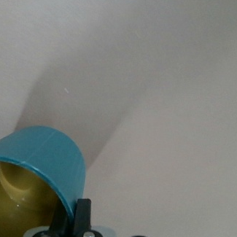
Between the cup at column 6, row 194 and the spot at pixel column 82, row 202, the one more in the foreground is the spot at pixel column 82, row 202.
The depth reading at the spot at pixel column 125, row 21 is 9 inches.
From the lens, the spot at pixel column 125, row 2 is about 9 inches away.
